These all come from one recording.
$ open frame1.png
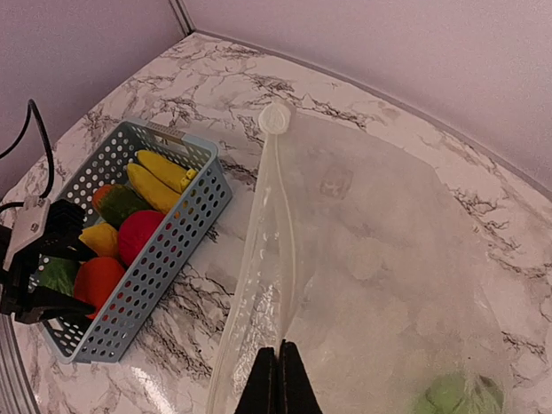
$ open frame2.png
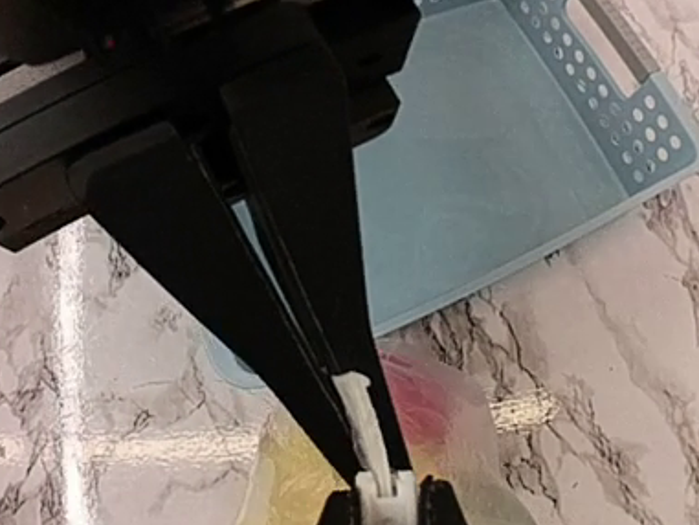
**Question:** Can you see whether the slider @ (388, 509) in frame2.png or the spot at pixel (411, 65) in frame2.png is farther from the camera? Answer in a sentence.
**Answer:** The spot at pixel (411, 65) in frame2.png is further.

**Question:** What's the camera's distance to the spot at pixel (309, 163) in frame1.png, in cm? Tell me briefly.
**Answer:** 35.8 centimeters or so.

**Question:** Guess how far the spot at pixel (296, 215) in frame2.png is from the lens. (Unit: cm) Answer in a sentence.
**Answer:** Its depth is about 9.9 centimeters.

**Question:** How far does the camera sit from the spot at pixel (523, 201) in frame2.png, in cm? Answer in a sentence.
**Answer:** The spot at pixel (523, 201) in frame2.png sits about 39.5 centimeters away.

